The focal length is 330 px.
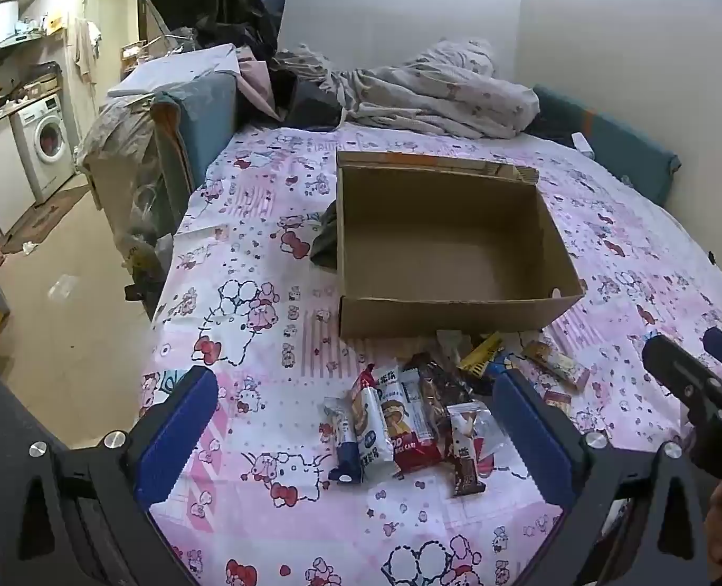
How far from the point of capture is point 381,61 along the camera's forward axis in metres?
1.409

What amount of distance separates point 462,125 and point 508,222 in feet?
2.438

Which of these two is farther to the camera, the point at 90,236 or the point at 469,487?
the point at 90,236

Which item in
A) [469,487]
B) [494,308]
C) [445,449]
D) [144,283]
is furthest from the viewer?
[144,283]

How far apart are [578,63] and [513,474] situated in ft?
5.705

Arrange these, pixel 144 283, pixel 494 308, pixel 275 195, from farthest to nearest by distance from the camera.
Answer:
pixel 144 283 > pixel 275 195 > pixel 494 308

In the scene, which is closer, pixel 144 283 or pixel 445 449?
pixel 445 449

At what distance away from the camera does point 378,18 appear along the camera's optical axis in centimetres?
123.8

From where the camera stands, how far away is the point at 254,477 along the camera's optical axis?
236 millimetres

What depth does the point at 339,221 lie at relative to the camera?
0.330 metres

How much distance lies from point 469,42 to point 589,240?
1215 mm

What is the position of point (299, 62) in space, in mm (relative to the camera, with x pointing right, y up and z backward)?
(-228, 860, -979)

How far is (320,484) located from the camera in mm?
241

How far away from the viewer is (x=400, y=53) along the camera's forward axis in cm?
138.4

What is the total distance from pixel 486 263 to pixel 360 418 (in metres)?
0.294

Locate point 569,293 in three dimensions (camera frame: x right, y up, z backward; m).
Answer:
(0.257, -0.004, -0.342)

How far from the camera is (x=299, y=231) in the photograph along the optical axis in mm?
501

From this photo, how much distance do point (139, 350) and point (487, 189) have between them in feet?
3.354

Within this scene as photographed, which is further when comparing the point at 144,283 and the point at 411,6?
the point at 411,6

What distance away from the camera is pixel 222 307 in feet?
1.254

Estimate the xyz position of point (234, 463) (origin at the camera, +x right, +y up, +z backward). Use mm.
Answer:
(-111, -153, -245)

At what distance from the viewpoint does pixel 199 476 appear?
0.748 feet

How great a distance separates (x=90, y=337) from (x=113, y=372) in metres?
0.209
